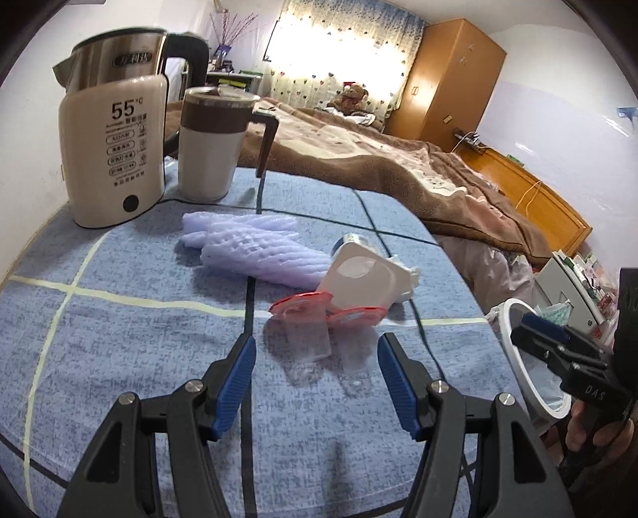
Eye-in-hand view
Less than 40 centimeters between the lens and the tipped white yogurt cup located at column 363, row 279?
a. No b. Yes
b
Less than 50 centimeters between the lens and the lidded mug located at column 211, row 148?
a. No b. Yes
b
Less than 20 centimeters between the lens and the blue checked tablecloth located at column 120, row 359?
a. No b. Yes
b
Less than 130 centimeters between the lens and point column 360, row 101?
a. Yes b. No
b
Less than 10 centimeters between the lens and point column 216, row 349?
a. No b. Yes
a
